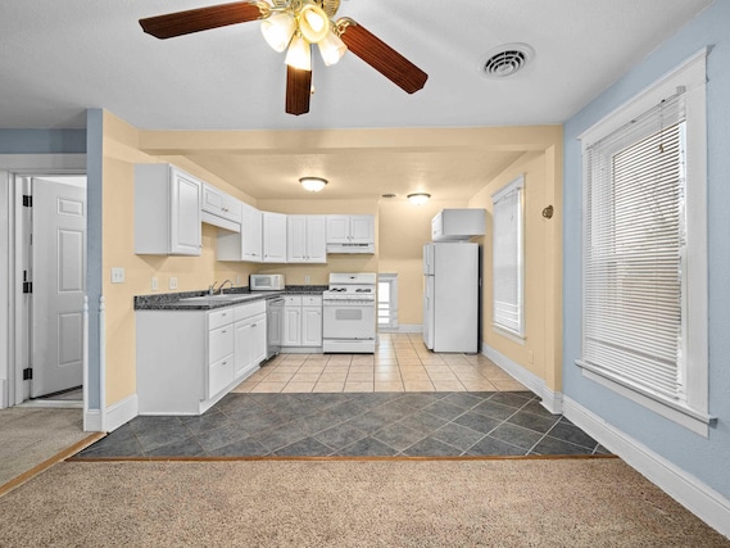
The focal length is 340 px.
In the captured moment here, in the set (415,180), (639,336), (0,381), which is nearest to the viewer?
(639,336)

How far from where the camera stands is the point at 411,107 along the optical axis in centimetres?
258

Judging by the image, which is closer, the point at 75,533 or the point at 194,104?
the point at 75,533

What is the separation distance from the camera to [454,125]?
2.86 metres

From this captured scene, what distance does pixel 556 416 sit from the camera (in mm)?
2772

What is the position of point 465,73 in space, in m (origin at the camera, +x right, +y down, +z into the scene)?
(0.64, -1.27, 2.13)

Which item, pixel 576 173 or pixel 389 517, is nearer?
pixel 389 517

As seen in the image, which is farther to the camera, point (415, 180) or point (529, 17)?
point (415, 180)

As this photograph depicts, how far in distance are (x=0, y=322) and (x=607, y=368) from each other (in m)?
4.94

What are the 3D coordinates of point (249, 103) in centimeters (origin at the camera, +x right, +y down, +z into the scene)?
(-86, -127, 256)

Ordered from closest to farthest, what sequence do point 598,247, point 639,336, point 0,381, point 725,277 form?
point 725,277, point 639,336, point 598,247, point 0,381

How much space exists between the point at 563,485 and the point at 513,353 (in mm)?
2101

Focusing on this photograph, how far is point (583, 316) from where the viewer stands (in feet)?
8.29

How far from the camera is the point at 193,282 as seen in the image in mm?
3896

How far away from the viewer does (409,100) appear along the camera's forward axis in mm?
2480

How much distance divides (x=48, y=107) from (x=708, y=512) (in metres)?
4.85

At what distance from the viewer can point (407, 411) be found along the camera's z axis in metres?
2.91

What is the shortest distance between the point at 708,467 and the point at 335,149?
312cm

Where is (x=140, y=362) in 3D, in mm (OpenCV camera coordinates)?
(-1903, 754, 2949)

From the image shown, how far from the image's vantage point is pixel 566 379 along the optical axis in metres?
2.79

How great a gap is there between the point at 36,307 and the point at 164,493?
2.59 metres

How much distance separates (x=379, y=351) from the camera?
525 cm

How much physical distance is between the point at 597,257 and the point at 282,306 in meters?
3.96
